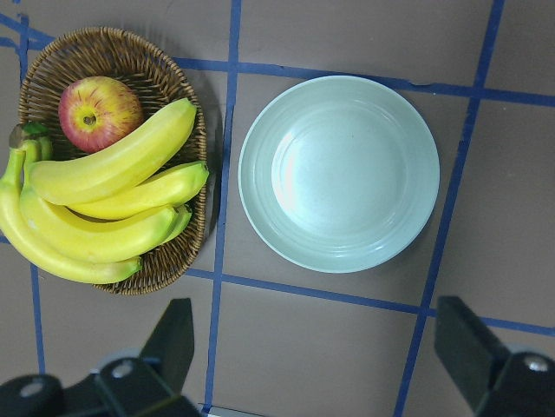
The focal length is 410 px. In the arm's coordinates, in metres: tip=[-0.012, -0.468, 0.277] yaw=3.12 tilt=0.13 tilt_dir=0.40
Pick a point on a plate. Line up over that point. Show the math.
Plate: pixel (338, 174)
Where the gripper would land: (332, 177)
Offset right in the picture ≈ 0.006 m
Offset up in the picture ≈ 0.003 m
Picture right, in the arm's axes = (cos(yaw), sin(yaw)) = (cos(3.12), sin(3.12)) = (-1.000, 0.022)
Picture up, in the arm's axes = (-sin(yaw), cos(yaw)) = (-0.022, -1.000)
Move = offset right × picture right + offset up × picture up = 0.006 × (-1.000, 0.022) + 0.003 × (-0.022, -1.000) = (-0.006, -0.003) m
New position = tip + move = (-0.012, -0.468) + (-0.006, -0.003) = (-0.018, -0.471) m
Distance to move = √((-0.006)² + (-0.003)²) = 0.007 m
Already lined up (within 0.02 m)? 0.007 < 0.02, so yes
